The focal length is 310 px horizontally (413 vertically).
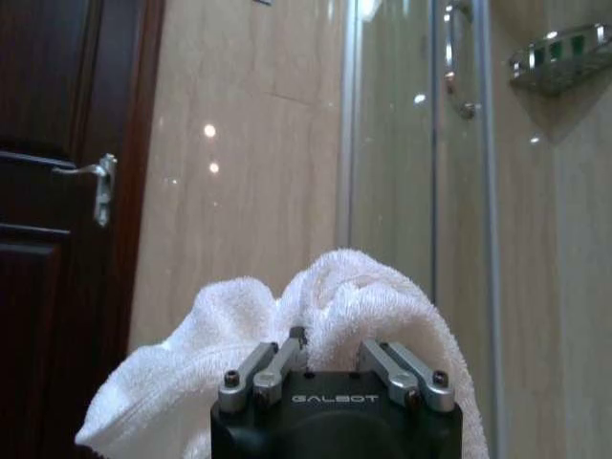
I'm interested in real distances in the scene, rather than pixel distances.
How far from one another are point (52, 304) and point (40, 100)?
406mm

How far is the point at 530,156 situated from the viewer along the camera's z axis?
119.9cm

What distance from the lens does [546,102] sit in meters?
1.258

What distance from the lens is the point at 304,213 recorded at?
0.891 metres

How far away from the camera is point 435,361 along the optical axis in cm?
17.3

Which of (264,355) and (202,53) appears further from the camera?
(202,53)

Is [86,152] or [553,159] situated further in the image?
[553,159]

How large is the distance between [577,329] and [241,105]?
4.276 ft

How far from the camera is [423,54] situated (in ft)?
2.015

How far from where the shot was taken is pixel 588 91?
1162mm

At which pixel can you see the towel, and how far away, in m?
[335, 316], 0.172 m

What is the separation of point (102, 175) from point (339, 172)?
652mm

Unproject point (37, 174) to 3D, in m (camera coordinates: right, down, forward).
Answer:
(-0.706, -0.114, 0.796)

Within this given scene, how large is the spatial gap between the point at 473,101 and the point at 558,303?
100.6 centimetres

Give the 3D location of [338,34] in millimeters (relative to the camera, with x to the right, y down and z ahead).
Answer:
(94, -474, 984)

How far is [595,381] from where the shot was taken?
105.3 cm

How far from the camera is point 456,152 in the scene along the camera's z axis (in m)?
0.517

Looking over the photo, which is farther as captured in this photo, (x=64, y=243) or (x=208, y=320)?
(x=64, y=243)
